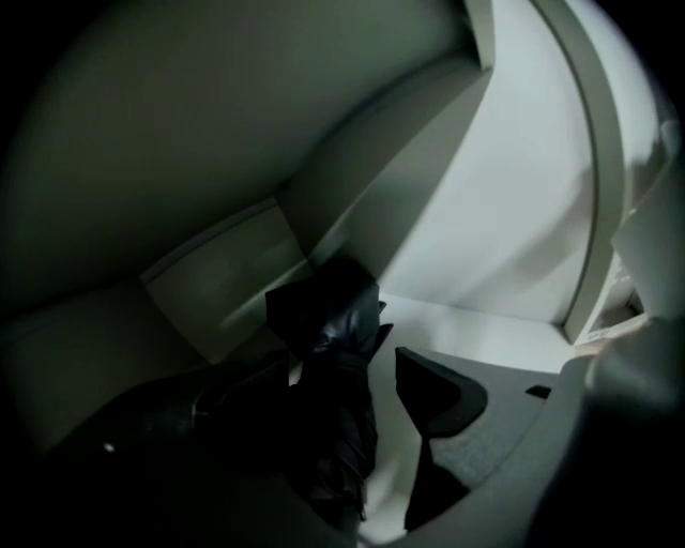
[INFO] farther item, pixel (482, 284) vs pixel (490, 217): pixel (482, 284)
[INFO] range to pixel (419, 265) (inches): 6.4
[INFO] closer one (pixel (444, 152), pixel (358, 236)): pixel (444, 152)
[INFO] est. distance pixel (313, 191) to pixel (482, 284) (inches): 8.9
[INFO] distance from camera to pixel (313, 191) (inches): 8.2
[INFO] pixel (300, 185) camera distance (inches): 8.7
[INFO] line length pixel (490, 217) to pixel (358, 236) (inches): 5.6
